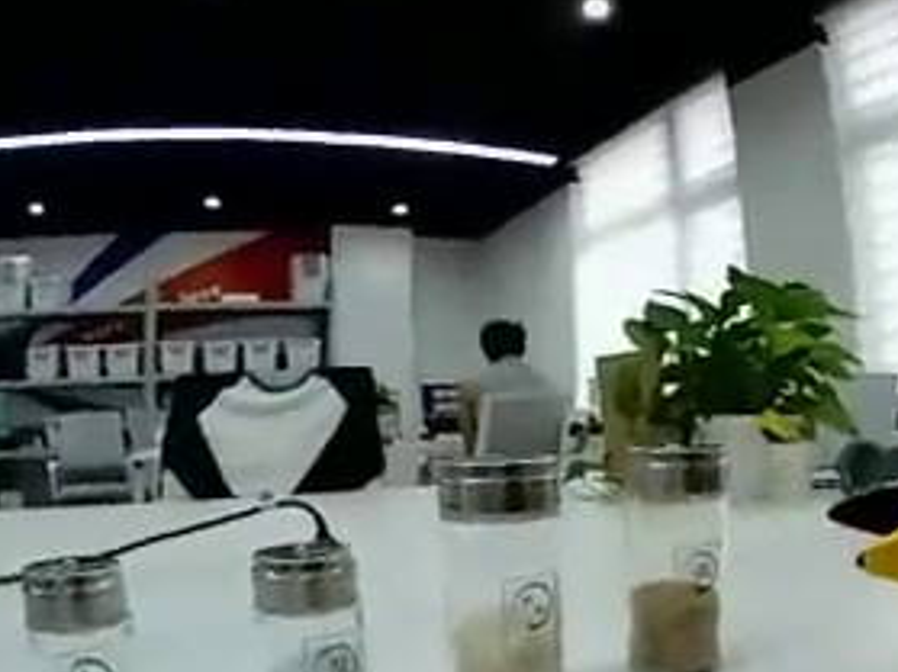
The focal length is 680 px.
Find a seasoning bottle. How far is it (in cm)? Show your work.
Pixel: (497, 506)
Edges: (448, 594), (560, 591)
Span in the image = sqrt((560 - 448)**2 + (594 - 591)**2) = 112 px
Real span ~ 5.0 cm
Distance from the camera = focal length * real span / span in the image = 680 * 5.0 / 112 = 30.4 cm
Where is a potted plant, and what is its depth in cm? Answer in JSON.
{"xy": [741, 371], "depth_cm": 95.1}
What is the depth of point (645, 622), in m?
0.34
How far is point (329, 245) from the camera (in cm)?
536.9
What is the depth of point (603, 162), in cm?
417.8
